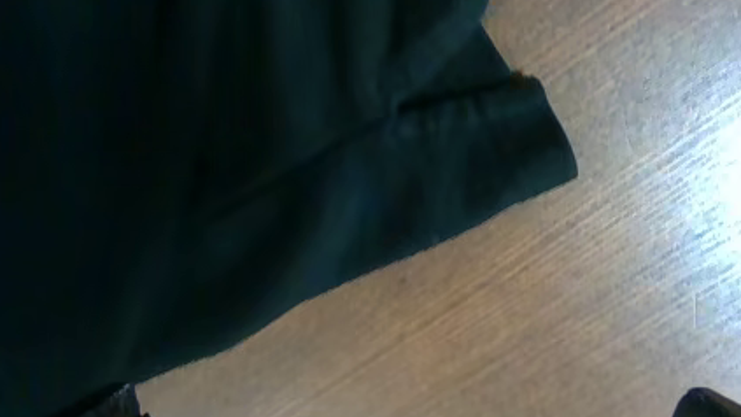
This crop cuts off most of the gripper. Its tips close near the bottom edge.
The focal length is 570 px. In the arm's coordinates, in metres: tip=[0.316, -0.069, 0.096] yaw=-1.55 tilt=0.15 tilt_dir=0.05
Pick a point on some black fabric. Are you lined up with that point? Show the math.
Black fabric: at (195, 109)
Spot straight below the gripper: (409, 224)
Gap right in the image ≈ -0.070 m
Gap up in the image ≈ 0.038 m
Image right, in the arm's axes = (cos(yaw), sin(yaw)) = (cos(-1.55), sin(-1.55)) = (0.021, -1.000)
Image up, in the arm's axes = (-sin(yaw), cos(yaw)) = (1.000, 0.021)
Move = gap right × image right + gap up × image up = -0.070 × (0.021, -1.000) + 0.038 × (1.000, 0.021) = (0.037, 0.071) m
Target = tip + move = (0.316, -0.069) + (0.037, 0.071) = (0.353, 0.002) m
Length of the move = √(0.037² + 0.071²) = 0.080 m
Lined up (within 0.02 m)? 0.080 ≥ 0.02, so no
